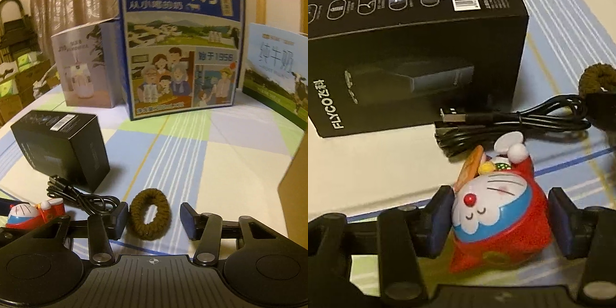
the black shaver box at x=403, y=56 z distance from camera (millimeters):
160
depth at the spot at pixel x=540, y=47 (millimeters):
249
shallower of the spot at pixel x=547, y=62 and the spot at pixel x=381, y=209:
spot at pixel x=381, y=209
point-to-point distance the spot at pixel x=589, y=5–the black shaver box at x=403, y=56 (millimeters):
213
